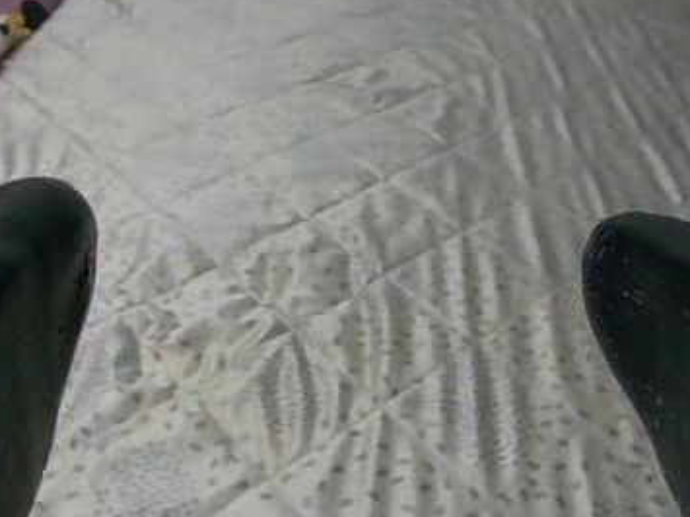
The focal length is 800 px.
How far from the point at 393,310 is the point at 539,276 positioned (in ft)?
0.429

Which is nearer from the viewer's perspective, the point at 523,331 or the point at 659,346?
the point at 659,346

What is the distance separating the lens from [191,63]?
0.889 meters

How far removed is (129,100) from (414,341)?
1.417 ft

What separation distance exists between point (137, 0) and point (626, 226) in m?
1.015

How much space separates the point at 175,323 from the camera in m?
0.599

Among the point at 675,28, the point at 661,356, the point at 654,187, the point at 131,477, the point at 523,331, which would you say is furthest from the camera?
the point at 675,28

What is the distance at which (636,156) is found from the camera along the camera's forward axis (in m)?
0.805

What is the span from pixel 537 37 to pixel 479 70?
0.128 m

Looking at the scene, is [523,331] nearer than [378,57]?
Yes

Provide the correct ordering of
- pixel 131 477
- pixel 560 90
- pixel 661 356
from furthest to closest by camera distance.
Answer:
pixel 560 90, pixel 131 477, pixel 661 356

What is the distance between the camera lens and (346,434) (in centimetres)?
53.6

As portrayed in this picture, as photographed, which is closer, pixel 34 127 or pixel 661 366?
pixel 661 366

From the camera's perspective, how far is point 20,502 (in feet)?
0.268

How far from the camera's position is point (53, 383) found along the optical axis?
0.089m

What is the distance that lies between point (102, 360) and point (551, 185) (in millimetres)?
440

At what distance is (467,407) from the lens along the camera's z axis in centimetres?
55.9

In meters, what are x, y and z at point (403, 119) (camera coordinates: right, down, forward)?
(0.060, -0.147, 0.824)

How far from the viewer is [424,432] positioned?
21.27 inches

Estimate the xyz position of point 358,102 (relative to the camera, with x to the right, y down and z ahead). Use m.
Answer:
(0.014, -0.171, 0.846)

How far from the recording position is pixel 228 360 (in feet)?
1.891

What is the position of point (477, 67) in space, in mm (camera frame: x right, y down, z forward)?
(155, -226, 920)

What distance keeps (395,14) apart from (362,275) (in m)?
0.493
